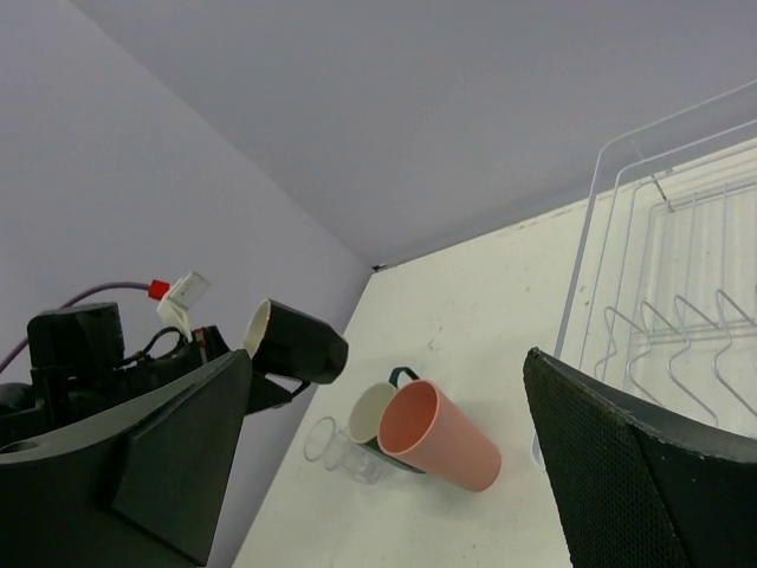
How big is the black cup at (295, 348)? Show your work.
Real size ≈ 11.9 cm
Endpoints: (247, 329), (343, 368)
Size in the image = sqrt((343 - 247)^2 + (368 - 329)^2) = 104 px
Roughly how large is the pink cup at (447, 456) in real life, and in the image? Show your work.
Real size ≈ 13.9 cm
Endpoints: (391, 400), (481, 490)
Size in the image = sqrt((481 - 391)^2 + (490 - 400)^2) = 127 px
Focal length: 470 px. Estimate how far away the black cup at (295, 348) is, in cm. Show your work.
Depth = focal length * real size / size in the image = 470 * 11.9 / 104 = 53.8 cm
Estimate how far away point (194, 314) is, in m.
0.86
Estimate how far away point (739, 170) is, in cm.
53.3
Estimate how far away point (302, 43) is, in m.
0.71
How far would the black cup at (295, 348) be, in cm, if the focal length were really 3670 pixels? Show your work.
Depth = focal length * real size / size in the image = 3670 * 11.9 / 104 = 419.9 cm
